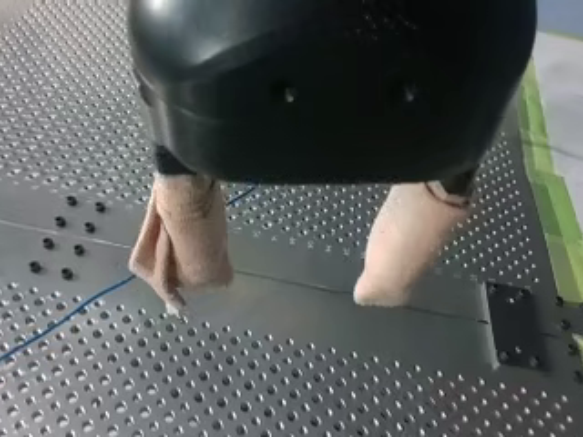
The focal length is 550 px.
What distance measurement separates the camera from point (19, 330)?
0.469 metres

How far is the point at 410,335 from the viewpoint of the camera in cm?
53.9

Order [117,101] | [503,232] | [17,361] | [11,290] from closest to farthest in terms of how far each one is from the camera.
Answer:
[17,361] → [11,290] → [503,232] → [117,101]

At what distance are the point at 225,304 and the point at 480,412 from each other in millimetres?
249

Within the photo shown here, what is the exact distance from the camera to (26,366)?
44.9cm

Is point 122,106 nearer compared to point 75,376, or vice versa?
point 75,376

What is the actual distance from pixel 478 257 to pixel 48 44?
0.628 m

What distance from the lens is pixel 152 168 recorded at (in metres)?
0.635

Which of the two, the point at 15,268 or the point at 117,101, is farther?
the point at 117,101

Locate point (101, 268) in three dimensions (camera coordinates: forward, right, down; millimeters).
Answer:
(527, -184, 48)

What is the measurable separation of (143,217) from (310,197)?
0.192 m

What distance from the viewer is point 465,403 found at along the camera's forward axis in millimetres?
500

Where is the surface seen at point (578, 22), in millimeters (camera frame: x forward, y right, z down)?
(1113, 556, -379)

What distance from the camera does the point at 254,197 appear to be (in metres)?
0.631

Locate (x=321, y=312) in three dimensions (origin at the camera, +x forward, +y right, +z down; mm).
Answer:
(539, 29, 92)

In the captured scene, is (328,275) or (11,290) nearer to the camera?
(11,290)

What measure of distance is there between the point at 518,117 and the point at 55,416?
0.729m

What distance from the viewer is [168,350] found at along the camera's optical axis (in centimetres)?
48.1

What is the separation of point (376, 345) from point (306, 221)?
163mm

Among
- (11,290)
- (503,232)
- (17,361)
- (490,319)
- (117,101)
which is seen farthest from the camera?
(117,101)

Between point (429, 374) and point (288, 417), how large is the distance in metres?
0.141

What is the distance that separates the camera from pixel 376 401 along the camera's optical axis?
0.487 m

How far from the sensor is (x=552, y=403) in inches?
20.28
